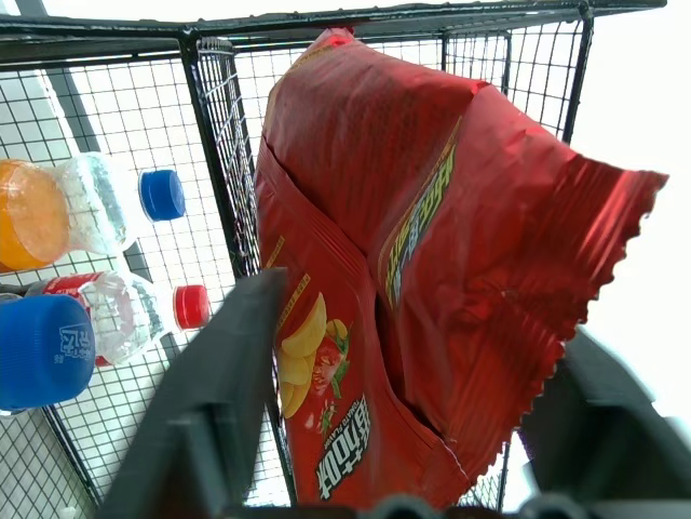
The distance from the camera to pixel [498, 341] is 0.07 m.
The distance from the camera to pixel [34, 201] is 0.23 m.
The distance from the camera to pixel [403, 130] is 0.08 m.
